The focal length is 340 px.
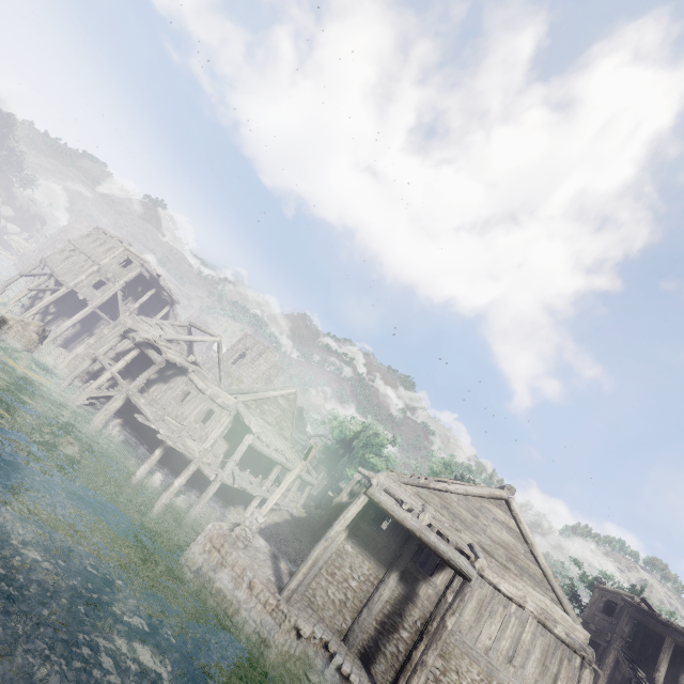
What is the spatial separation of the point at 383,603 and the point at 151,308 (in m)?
32.9

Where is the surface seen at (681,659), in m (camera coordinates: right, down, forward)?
(20.56, 19.26, 20.72)

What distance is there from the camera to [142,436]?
19859 millimetres

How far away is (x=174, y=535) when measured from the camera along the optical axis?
13.9 meters

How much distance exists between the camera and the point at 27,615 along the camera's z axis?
654 cm

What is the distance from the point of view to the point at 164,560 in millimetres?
11703

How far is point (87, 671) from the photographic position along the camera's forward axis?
6.44 m

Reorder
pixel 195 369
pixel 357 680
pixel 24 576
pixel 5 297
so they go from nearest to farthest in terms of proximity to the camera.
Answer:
pixel 24 576 → pixel 357 680 → pixel 195 369 → pixel 5 297

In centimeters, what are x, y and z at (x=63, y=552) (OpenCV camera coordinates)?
(-707, 533, 869)

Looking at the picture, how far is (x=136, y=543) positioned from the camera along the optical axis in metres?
11.6

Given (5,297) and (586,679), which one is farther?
(5,297)

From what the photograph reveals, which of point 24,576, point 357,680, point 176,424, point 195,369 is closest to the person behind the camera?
point 24,576

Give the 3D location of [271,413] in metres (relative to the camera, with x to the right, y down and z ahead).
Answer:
(-4.74, 4.81, 23.16)

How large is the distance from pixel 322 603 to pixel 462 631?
535cm

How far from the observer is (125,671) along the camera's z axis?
7.04m

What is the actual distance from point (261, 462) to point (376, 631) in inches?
530

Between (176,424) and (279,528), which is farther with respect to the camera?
(279,528)

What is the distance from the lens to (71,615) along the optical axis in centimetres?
727

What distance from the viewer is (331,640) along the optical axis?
12.0 metres

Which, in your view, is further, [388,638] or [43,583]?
[388,638]

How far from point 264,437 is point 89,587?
1151 centimetres

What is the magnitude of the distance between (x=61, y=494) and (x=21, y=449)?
2.43 metres

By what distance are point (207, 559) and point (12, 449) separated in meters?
7.45
